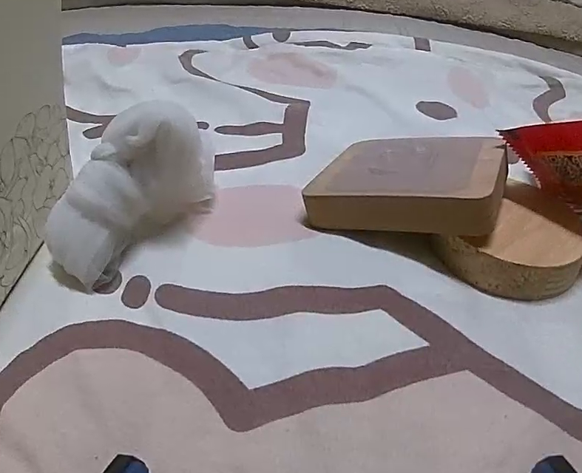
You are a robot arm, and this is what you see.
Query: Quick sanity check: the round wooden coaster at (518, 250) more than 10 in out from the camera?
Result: no
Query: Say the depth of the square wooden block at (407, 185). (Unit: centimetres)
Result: 15.9 cm
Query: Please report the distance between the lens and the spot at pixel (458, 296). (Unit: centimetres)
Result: 14.7 cm
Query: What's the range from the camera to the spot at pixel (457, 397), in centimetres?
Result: 11.5 cm
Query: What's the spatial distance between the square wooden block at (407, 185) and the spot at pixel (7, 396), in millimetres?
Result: 152 mm
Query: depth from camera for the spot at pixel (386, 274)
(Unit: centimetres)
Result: 15.5 cm
